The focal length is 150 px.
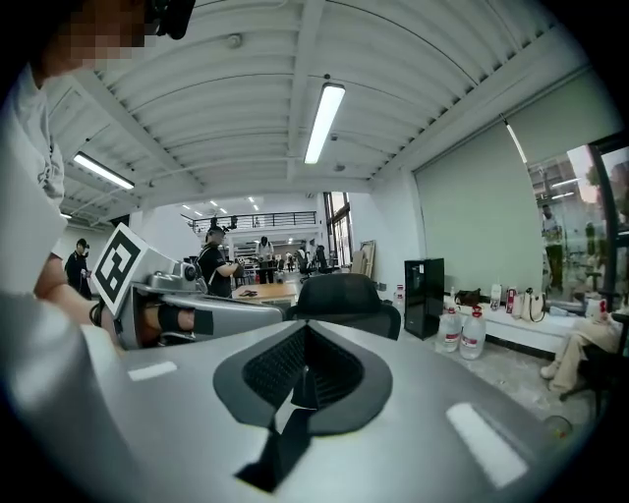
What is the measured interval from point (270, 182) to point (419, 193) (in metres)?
3.070

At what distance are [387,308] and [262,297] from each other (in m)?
1.676

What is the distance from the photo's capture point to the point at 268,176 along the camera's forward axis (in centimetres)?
297.4

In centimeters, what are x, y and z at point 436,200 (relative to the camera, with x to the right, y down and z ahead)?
(217.6, -81.7, 204.1)

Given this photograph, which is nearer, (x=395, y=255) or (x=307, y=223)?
(x=395, y=255)

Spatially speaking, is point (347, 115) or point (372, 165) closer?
point (347, 115)

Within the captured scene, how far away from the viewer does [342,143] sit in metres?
2.141

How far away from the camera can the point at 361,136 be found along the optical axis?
6.396ft

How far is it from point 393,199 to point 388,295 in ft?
7.253

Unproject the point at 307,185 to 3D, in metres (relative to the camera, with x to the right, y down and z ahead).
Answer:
(-0.074, -1.443, 3.239)

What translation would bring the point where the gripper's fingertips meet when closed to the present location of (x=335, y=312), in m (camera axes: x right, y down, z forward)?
(0.122, 0.241, 0.532)

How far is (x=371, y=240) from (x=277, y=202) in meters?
3.601

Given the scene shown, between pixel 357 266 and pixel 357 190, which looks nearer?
pixel 357 190

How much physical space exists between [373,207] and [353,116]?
2436 millimetres

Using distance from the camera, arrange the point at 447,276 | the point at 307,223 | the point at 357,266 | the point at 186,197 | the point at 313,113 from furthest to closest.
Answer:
the point at 307,223 > the point at 357,266 > the point at 186,197 > the point at 447,276 > the point at 313,113

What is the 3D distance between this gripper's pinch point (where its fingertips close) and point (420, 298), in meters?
2.323

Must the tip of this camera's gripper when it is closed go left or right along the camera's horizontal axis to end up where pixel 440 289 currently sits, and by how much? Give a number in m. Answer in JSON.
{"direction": "right", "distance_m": 1.860}

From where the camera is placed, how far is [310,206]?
5.613m

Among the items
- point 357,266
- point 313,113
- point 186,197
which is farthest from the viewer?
point 357,266

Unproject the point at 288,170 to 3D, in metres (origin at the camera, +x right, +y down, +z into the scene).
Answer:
(-0.428, -1.524, 2.697)

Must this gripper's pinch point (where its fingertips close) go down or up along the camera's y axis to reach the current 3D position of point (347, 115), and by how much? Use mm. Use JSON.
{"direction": "up", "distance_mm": 1816}

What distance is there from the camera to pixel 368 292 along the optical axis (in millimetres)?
595

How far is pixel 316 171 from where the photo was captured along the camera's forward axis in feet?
9.803

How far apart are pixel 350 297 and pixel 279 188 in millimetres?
3037

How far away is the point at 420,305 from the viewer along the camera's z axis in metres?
1.723

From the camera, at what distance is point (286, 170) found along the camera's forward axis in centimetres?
285.6

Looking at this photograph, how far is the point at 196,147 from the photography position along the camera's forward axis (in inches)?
66.02
